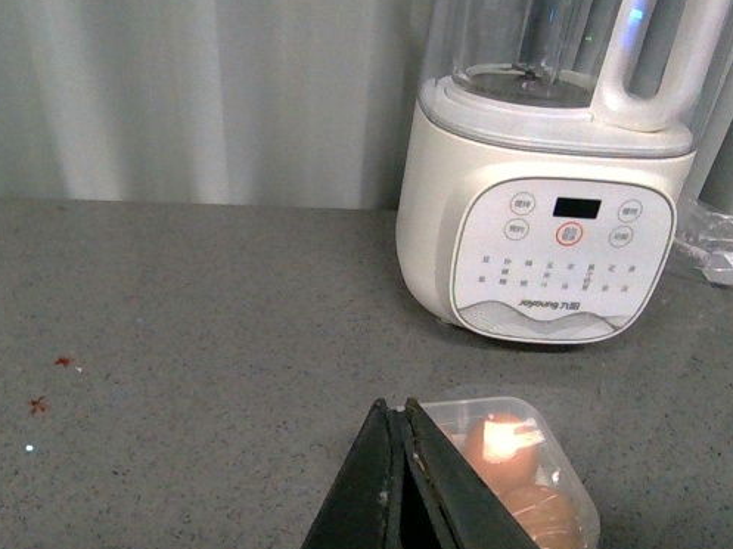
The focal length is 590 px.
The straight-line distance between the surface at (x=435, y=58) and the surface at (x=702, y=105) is 0.19 meters.
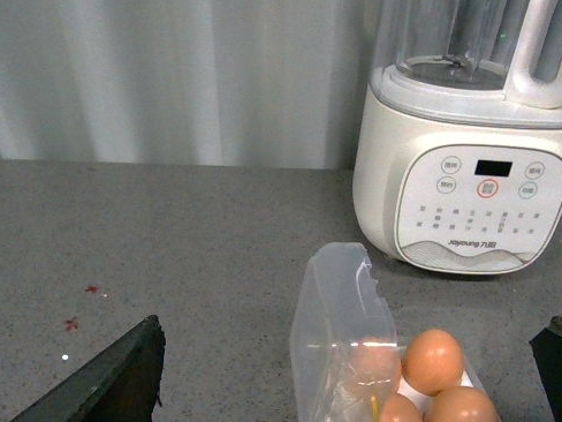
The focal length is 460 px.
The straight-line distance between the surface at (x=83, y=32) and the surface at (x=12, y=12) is 0.09 meters.
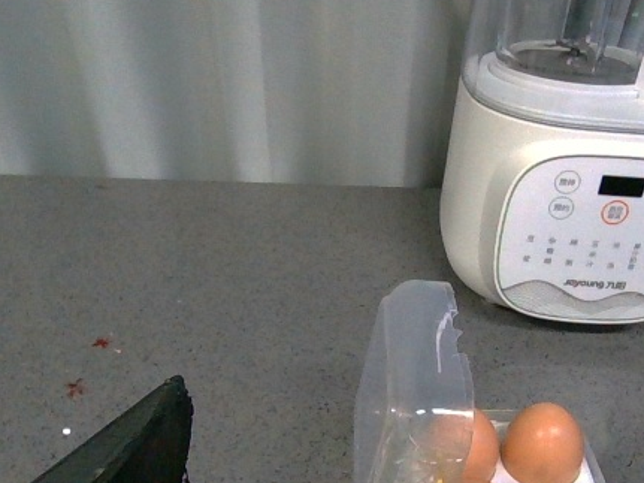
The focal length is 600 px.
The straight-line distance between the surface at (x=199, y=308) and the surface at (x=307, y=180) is 0.26 meters.
